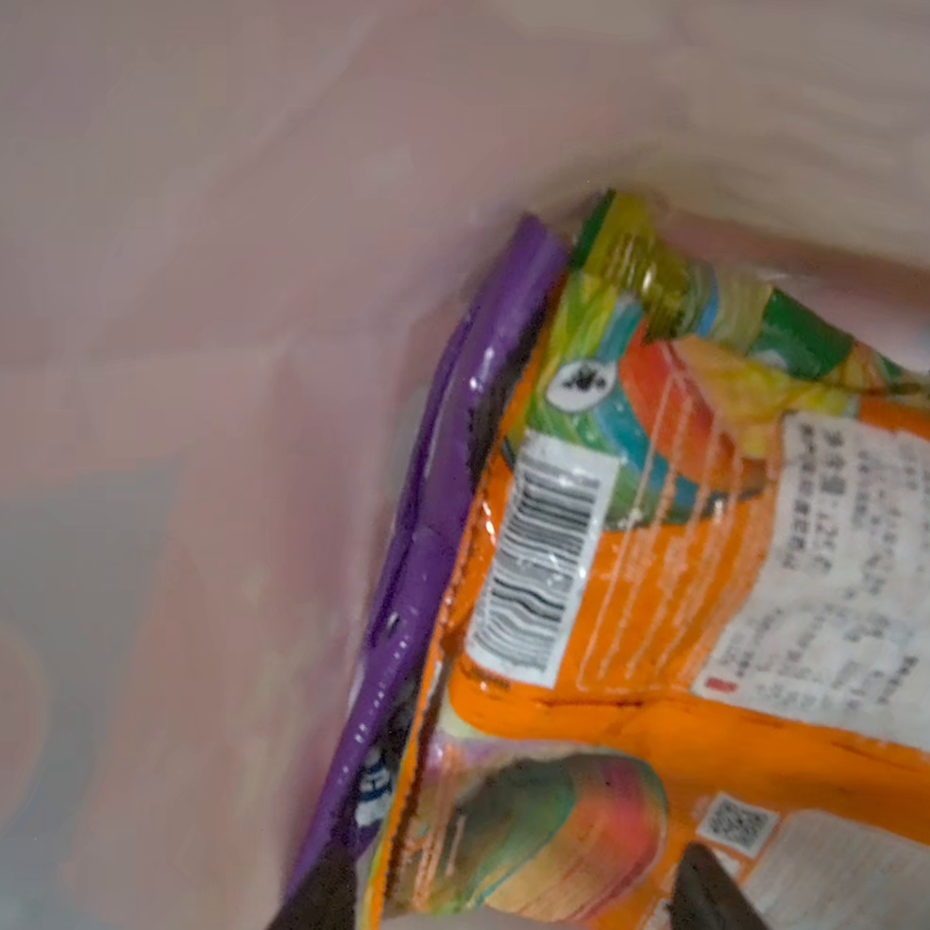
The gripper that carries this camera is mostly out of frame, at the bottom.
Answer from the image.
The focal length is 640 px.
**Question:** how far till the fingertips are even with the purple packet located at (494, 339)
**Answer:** 3.8 cm

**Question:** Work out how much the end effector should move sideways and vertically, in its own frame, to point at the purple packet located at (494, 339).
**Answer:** 0.4 cm left, 6.7 cm up

